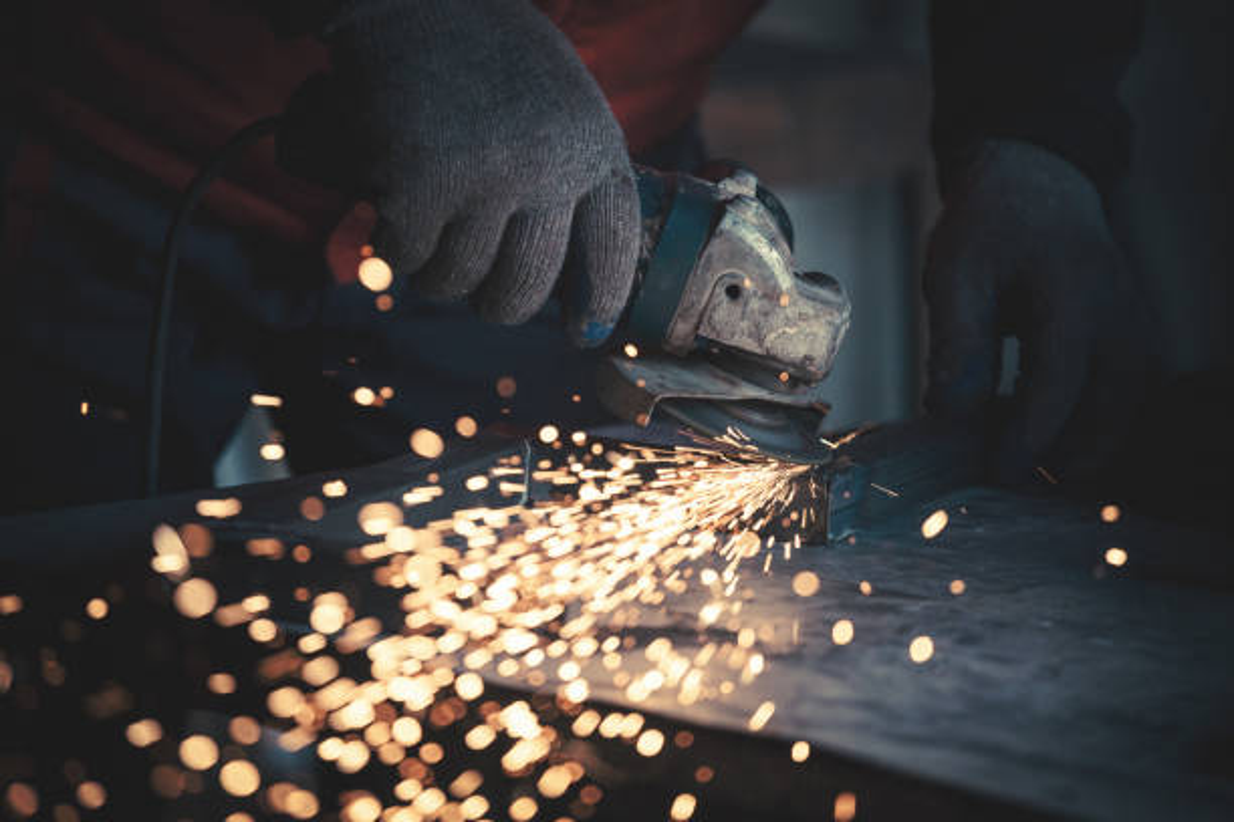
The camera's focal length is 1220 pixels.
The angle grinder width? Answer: 130 millimetres
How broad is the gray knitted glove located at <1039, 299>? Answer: 119 millimetres
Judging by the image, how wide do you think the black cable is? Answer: 6 millimetres
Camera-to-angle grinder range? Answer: 553 millimetres
